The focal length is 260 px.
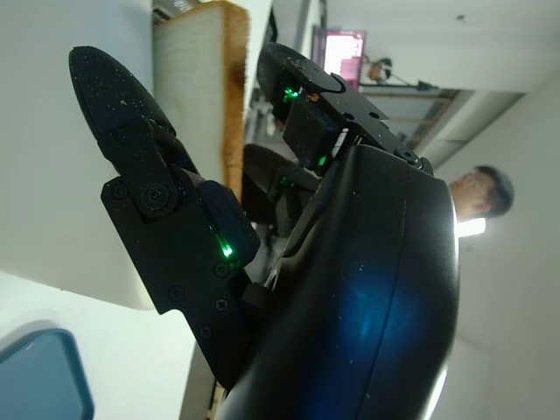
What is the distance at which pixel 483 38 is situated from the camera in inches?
88.54

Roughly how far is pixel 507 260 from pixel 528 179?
787 millimetres

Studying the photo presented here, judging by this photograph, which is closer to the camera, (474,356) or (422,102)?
(474,356)

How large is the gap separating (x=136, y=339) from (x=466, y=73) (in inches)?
136.68

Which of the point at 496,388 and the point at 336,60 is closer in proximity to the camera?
the point at 336,60

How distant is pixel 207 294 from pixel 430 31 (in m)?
3.105

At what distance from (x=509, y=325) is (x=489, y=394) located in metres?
0.653

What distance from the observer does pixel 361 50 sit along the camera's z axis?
1.442m

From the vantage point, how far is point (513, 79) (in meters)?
2.526

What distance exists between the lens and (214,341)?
68 mm

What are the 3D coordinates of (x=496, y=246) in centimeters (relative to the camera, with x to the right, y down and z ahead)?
(227.9, 41.1, 261.6)

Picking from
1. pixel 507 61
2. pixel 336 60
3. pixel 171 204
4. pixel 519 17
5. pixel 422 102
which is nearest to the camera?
pixel 171 204

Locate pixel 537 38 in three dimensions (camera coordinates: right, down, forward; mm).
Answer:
(2265, -1418, 2105)

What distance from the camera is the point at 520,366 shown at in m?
2.076

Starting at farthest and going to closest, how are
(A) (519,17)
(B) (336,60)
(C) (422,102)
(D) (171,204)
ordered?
(C) (422,102) > (A) (519,17) > (B) (336,60) > (D) (171,204)

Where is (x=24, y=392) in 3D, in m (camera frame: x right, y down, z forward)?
(-0.215, 0.164, 0.219)

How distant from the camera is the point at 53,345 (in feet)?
0.807

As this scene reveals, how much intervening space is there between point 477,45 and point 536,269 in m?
2.030

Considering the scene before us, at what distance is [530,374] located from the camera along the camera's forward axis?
196.8 centimetres

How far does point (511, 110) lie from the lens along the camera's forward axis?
284.3 cm

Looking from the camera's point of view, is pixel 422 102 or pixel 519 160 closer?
pixel 519 160

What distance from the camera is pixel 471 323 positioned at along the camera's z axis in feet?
8.819

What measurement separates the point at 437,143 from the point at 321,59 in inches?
126.36
